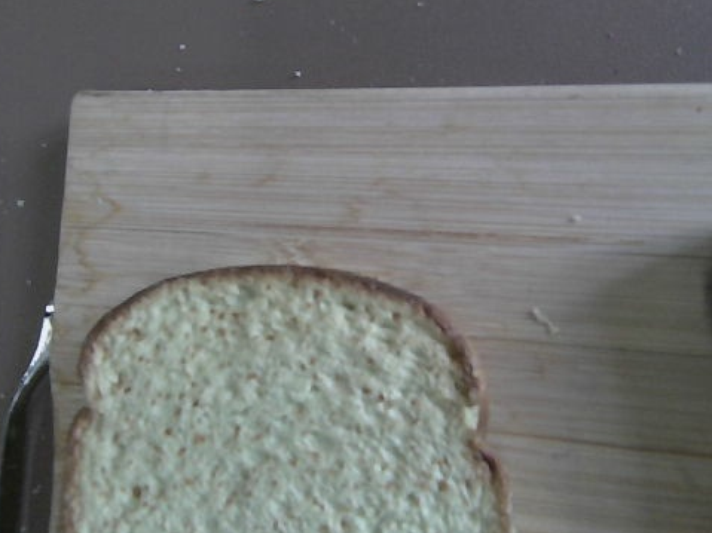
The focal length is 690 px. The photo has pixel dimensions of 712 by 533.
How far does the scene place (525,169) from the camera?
0.171 meters

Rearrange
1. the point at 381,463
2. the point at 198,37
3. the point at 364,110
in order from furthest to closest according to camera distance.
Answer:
1. the point at 198,37
2. the point at 364,110
3. the point at 381,463

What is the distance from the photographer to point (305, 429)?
161 mm

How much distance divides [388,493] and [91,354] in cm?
8.3

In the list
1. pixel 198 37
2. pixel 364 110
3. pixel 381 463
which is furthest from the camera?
pixel 198 37

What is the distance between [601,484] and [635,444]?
12 millimetres

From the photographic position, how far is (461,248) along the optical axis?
17.3cm

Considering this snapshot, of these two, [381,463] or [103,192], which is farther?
[103,192]

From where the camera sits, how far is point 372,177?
18.0 centimetres

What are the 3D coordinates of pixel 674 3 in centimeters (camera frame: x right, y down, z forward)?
(8.5, -7.0, 18.1)

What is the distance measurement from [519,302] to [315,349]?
0.051m

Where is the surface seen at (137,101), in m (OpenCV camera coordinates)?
(-0.063, -0.048, 0.199)

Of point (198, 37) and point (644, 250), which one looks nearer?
point (644, 250)

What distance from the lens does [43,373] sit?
217 millimetres

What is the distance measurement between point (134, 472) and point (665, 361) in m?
0.130

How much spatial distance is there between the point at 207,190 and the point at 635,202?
112 millimetres

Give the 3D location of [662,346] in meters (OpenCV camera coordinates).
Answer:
(0.071, 0.019, 0.160)

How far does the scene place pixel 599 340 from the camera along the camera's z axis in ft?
0.537

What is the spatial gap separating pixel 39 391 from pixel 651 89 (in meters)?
0.197

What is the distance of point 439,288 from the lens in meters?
0.174

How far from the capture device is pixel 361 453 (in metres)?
0.158

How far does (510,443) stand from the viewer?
6.58 inches
